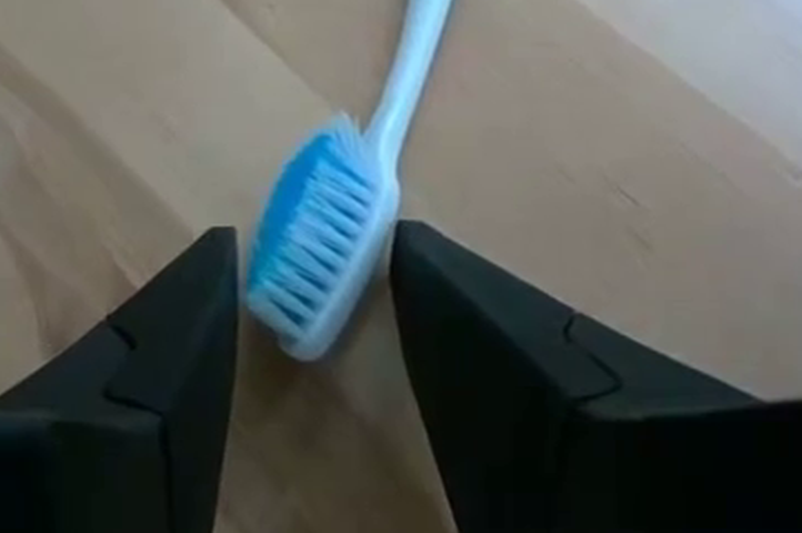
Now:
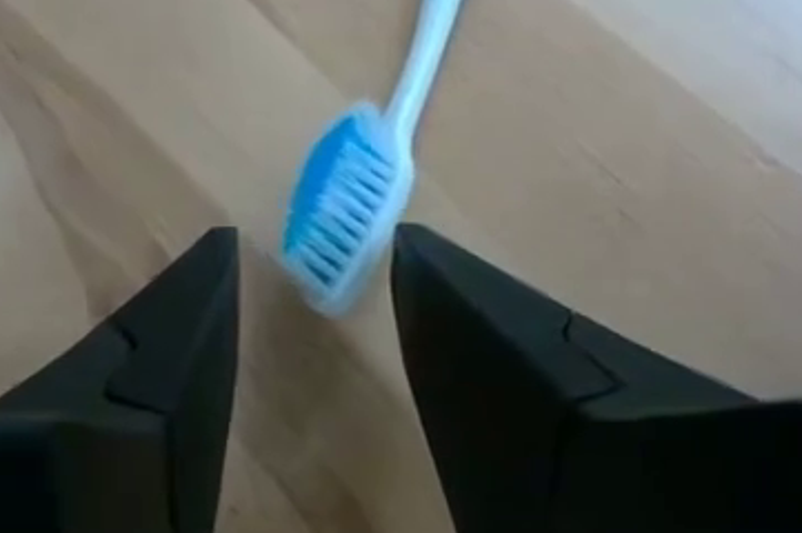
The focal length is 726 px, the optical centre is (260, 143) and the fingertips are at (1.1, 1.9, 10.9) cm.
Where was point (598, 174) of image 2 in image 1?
[608, 191]
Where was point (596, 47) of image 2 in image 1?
[602, 49]
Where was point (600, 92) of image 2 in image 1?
[608, 98]
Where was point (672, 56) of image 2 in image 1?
[686, 58]
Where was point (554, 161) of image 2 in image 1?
[557, 175]
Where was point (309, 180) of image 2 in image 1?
[278, 208]
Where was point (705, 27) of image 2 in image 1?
[722, 26]
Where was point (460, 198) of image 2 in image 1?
[452, 215]
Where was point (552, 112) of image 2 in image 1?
[554, 121]
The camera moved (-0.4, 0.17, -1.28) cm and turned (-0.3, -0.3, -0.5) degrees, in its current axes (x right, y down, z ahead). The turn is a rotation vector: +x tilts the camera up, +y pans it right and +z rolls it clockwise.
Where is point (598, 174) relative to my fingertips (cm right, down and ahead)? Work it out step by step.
Same point in image 1: (608, 191)
Lens distortion: small
With the camera's turn undone = (608, 191) rotated by (0.3, 0.3, 0.5) degrees = (612, 190)
Parallax in y = 190 − 174 = 16 px
Pixels from centre = 190 − 143 = 47 px
Depth = (focal length × move down − pixels from centre × move ahead) ÷ parallax = (726 × 0.17 − 47 × (-1.28)) ÷ 16 = (123.42 − (-60.16)) ÷ 16 = 183.58 ÷ 16 = 11.5 cm
Right of the camera = (x − centre x) × depth ÷ focal length = (598 − 260) × 11.5 ÷ 726 = 5.4 cm
Down from the camera = (y − centre y) × depth ÷ focal length = (174 − 143) × 11.5 ÷ 726 = 0.5 cm
From the fingertips = (right, down, depth) − fingertips = (5.4, 0.5, 11.5) − (1.1, 1.9, 10.9) = (4.3, -1.4, 0.6) cm
Is that point where the fingertips would close? maybe
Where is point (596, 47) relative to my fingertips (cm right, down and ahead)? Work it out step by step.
Same point in image 1: (602, 49)
Lens distortion: small
With the camera's turn undone = (602, 49) rotated by (0.3, 0.3, 0.5) degrees = (608, 48)
Parallax in x = 608 − 596 = 12 px
Pixels from centre = 608 − 260 = 348 px
Depth = (focal length × move right − pixels from centre × move ahead) ÷ parallax = (726 × (-0.4) − 348 × (-1.28)) ÷ 12 = (-290.4 − (-445.44)) ÷ 12 = 155.04 ÷ 12 = 12.9 cm
Right of the camera = (x − centre x) × depth ÷ focal length = (596 − 260) × 12.9 ÷ 726 = 6.0 cm
Down from the camera = (y − centre y) × depth ÷ focal length = (47 − 143) × 12.9 ÷ 726 = -1.7 cm
From the fingertips = (right, down, depth) − fingertips = (6.0, -1.7, 12.9) − (1.1, 1.9, 10.9) = (4.9, -3.6, 2.0) cm
Is that point where the fingertips would close? no
